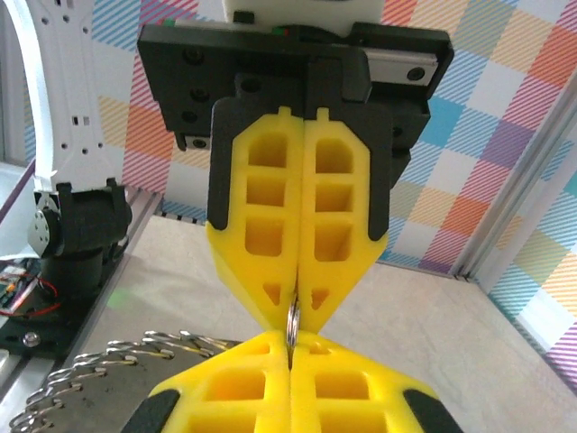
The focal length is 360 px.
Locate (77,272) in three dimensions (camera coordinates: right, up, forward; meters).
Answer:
(-0.229, -0.061, 0.390)

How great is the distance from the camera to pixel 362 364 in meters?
0.072

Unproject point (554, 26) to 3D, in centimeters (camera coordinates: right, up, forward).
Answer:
(48.5, 34.4, 63.3)

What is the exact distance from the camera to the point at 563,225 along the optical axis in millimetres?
672

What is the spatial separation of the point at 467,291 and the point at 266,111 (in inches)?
30.49

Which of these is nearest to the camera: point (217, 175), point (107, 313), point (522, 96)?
point (217, 175)

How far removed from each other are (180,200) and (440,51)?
0.662 m

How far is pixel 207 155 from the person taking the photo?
0.688m

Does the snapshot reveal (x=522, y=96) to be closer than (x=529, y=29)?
No

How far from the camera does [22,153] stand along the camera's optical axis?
64.1 cm

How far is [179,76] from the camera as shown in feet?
0.374

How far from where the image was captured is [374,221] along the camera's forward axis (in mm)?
100

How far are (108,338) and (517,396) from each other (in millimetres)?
554

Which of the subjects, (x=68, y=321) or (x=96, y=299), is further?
(x=96, y=299)

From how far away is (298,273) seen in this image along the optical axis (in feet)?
0.318

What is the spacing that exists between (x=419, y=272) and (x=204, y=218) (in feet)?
1.549

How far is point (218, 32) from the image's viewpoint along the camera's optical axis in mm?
110
